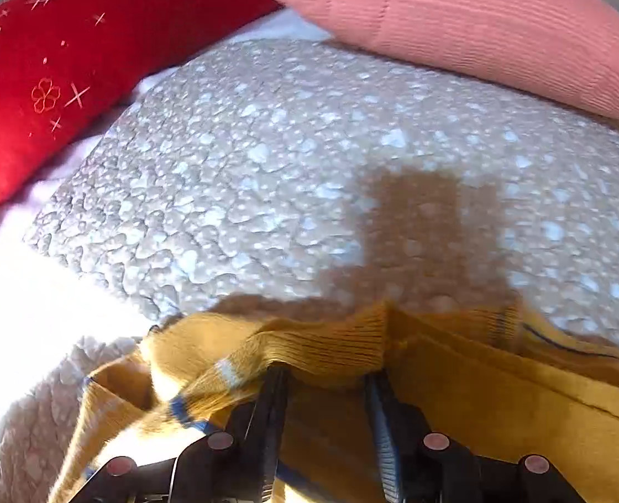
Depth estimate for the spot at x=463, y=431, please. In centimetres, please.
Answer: 9.5
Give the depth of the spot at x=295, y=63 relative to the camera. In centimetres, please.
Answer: 30.9
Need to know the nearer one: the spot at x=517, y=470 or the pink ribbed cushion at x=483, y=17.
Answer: spot at x=517, y=470
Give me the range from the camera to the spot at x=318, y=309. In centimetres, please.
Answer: 16.0
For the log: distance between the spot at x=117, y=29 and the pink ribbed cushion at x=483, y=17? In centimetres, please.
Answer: 34.5
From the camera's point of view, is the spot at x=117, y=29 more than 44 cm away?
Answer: No.
